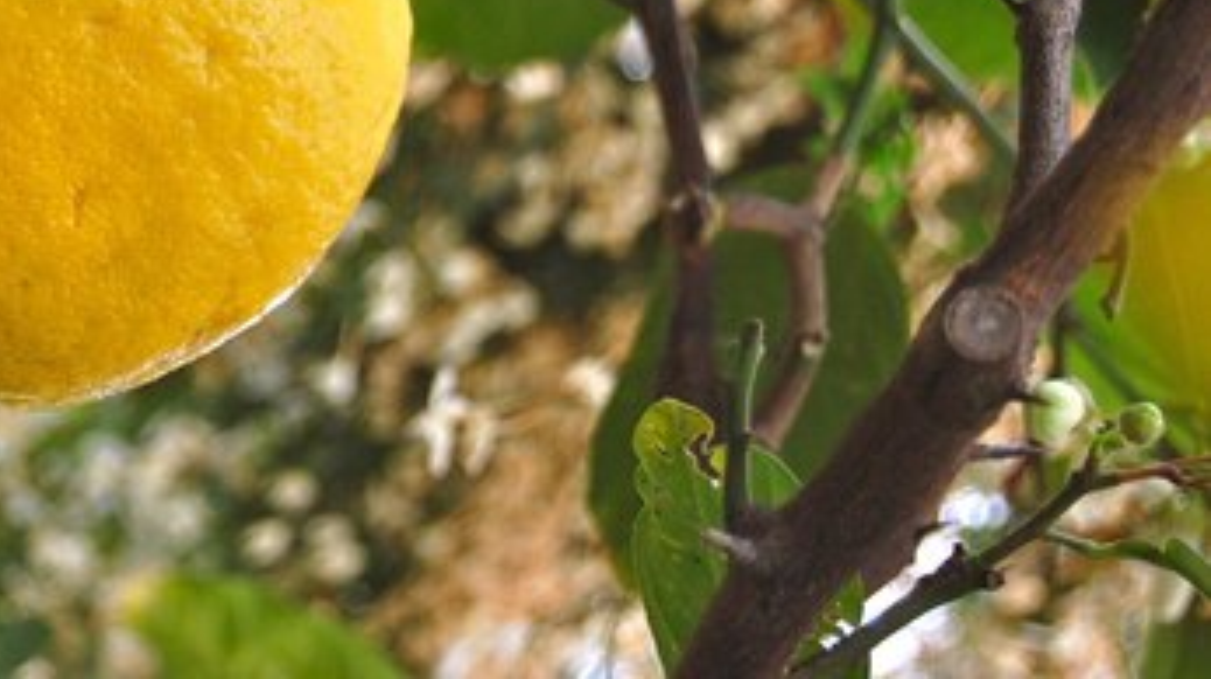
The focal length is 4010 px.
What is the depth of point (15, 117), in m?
0.484
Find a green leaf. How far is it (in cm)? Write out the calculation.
Position in the image: (768, 302)
Opposite edges: (589, 477), (894, 260)
Span in pixels = sqrt((894 - 589)**2 + (477 - 260)**2) = 374 px
Physical span ~ 5.8 cm
Depth = focal length * physical span / span in pixels = 4010 * 5.8 / 374 = 62.2 cm
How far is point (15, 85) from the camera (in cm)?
48.5
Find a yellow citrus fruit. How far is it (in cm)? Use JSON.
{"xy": [64, 61], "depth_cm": 48.6}
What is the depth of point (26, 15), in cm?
48.5
